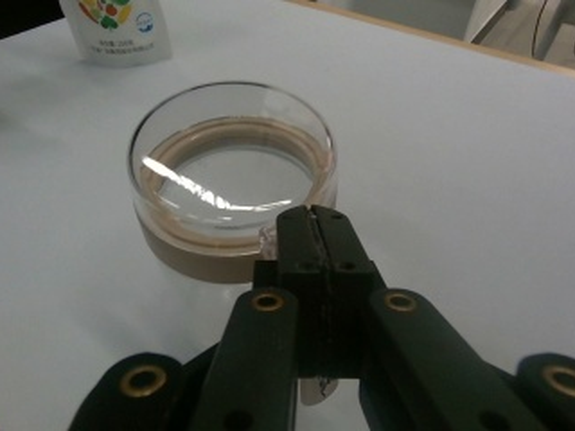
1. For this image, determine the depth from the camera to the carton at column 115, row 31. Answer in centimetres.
37
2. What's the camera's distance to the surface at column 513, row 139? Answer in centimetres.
32
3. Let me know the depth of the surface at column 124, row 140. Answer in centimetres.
32
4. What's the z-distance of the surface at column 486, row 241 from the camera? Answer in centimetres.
25
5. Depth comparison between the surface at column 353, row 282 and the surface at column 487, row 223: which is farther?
surface at column 487, row 223
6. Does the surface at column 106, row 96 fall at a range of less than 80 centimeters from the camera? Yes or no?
Yes
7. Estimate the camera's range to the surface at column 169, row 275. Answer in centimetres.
23
